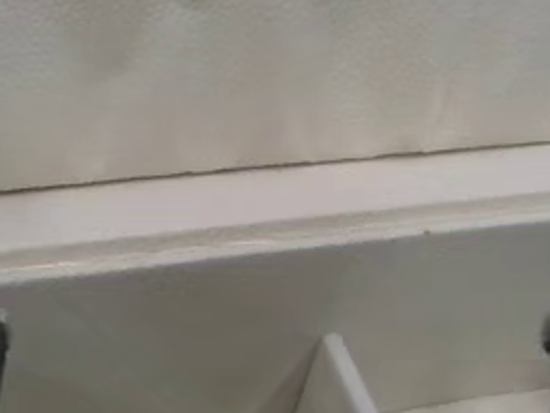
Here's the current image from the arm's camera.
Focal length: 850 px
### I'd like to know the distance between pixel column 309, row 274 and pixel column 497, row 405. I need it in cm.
Approx. 7 cm.

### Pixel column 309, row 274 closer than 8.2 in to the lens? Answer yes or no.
Yes.

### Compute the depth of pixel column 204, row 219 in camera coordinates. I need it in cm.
Approx. 14 cm.

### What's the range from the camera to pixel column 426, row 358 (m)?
Approx. 0.17 m.

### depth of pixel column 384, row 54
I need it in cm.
Approx. 15 cm.

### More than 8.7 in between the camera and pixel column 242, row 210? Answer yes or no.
No.

